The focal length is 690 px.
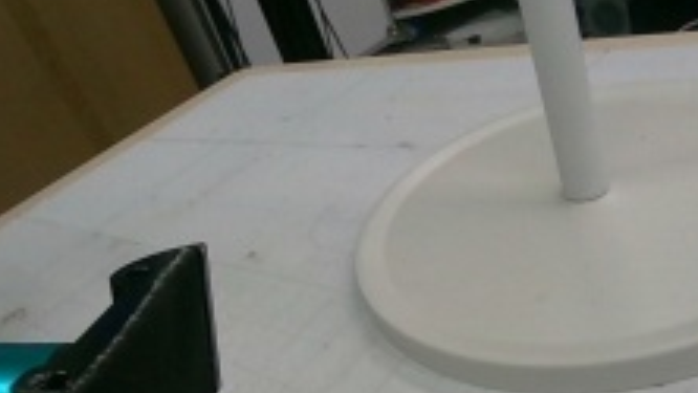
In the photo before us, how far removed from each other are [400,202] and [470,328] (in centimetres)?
11.0

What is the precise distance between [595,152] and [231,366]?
173 millimetres

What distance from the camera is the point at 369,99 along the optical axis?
52.2 cm

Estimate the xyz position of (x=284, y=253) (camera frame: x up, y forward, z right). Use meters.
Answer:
(-0.030, 0.358, -0.033)

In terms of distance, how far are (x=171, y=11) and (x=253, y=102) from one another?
172.8 centimetres

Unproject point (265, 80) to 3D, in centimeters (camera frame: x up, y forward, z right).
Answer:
(11.1, 68.4, -7.9)

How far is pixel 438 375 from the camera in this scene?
23.5 centimetres

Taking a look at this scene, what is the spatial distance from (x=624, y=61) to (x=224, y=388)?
305 millimetres

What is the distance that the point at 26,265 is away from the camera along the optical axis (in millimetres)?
477

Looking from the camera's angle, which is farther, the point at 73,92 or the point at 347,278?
the point at 73,92

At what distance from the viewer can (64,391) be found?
65 mm

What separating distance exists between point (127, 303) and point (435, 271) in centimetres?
20.0

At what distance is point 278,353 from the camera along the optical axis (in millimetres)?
282

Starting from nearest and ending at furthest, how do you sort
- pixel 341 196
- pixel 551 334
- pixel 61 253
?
1. pixel 551 334
2. pixel 341 196
3. pixel 61 253

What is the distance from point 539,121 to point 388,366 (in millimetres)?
171

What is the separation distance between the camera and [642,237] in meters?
0.242

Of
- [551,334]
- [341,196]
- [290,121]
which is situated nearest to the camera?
[551,334]

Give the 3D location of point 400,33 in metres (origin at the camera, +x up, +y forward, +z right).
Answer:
(0.679, 2.923, 0.223)

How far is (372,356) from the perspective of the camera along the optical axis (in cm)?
25.8

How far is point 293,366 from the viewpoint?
271mm

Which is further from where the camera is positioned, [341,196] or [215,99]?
[215,99]

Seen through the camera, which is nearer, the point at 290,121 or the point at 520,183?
the point at 520,183

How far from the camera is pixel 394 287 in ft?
0.892
